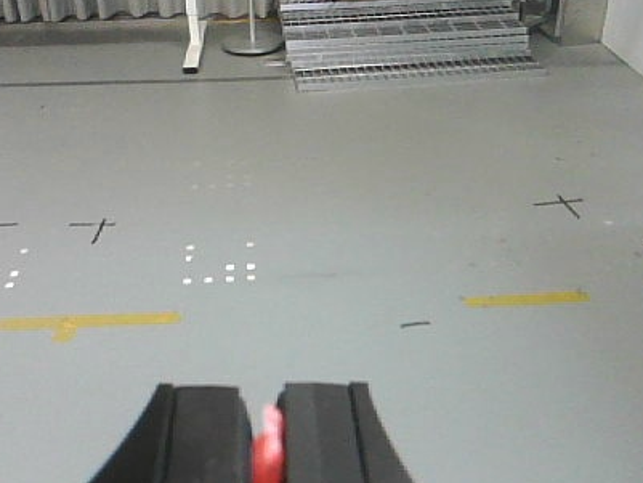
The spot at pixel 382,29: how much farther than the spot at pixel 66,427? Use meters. Approx. 1.69 meters.
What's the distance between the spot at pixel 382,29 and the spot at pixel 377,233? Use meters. Approx. 1.37 meters.
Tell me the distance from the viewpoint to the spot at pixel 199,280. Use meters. Approx. 1.91 meters.
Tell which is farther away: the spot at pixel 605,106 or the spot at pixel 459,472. The spot at pixel 605,106.
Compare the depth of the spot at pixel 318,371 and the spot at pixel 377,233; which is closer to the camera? The spot at pixel 318,371.
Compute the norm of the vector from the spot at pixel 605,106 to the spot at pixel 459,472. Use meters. Approx. 1.80 meters.
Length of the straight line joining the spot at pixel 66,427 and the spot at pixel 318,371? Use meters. Approx. 0.50 meters.
